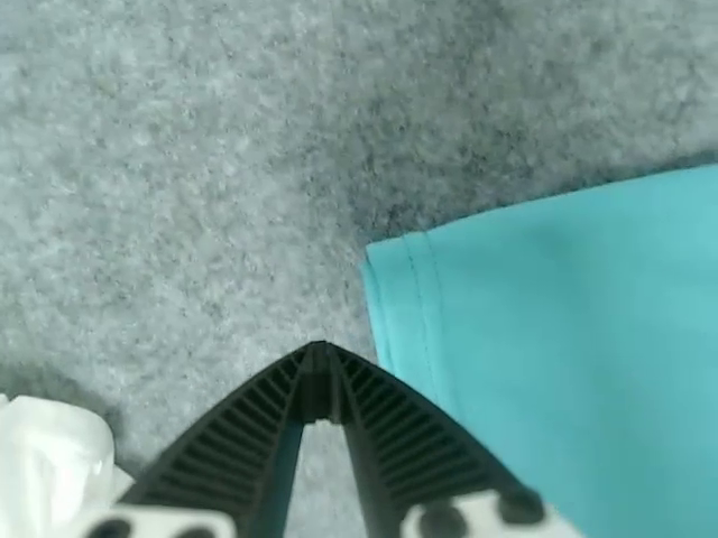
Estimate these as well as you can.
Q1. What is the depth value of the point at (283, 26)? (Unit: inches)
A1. Estimated at 6.5 inches.

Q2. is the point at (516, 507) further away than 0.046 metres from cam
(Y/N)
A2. Y

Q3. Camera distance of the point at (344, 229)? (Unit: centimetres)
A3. The point at (344, 229) sits about 17.1 centimetres away.

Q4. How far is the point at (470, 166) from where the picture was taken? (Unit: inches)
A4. 6.5 inches or so.

